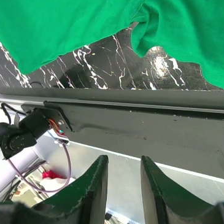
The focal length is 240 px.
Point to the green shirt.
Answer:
(112, 15)

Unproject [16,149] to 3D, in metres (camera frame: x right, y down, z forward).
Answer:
(-0.223, 0.090, 0.569)

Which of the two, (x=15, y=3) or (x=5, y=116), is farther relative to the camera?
(x=5, y=116)

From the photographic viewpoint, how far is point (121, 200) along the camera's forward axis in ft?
2.34

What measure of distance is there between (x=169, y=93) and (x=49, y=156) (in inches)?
25.69

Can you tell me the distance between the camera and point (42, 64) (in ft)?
1.62

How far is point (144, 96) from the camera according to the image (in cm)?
37.5

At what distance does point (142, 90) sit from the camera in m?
0.37

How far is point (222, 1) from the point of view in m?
0.22

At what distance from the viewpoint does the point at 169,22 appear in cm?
24.0

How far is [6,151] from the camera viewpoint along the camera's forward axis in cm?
55.3

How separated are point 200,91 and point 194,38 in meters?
0.09

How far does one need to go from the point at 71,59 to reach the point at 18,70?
0.23m

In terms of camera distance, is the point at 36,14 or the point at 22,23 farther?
the point at 22,23

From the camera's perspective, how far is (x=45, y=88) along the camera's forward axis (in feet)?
1.86

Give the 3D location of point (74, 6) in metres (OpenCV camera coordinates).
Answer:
(-0.052, -0.144, 0.341)

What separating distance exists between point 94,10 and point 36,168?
30.82 inches

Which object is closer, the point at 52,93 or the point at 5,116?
the point at 52,93
